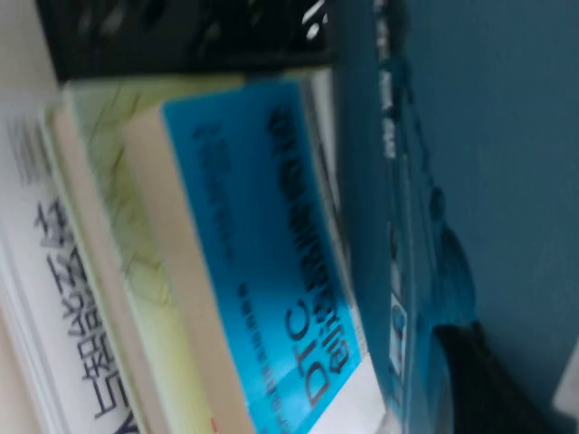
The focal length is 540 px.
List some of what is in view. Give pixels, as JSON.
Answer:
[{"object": "teal back cover", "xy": [488, 163]}]

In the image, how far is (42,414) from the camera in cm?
24.2

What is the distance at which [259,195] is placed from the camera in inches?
11.04

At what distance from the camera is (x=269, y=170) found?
0.951 ft

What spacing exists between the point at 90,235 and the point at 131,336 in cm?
4.8

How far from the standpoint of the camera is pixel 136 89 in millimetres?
248

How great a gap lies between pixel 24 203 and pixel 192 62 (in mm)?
114

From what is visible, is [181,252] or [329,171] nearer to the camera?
[181,252]

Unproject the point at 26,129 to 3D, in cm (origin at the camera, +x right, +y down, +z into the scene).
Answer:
(-11.0, -4.0, 23.5)

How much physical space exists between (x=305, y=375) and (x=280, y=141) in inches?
5.01

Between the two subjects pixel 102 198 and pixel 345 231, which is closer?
pixel 102 198

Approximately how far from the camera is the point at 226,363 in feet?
0.818

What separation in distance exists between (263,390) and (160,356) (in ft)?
0.172

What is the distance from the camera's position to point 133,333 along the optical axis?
0.240 meters

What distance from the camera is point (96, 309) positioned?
0.834ft

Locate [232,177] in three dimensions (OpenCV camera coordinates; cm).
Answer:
(-2.6, -2.3, 26.5)

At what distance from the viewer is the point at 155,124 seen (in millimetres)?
234

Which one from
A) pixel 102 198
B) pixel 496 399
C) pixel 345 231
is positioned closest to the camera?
pixel 496 399
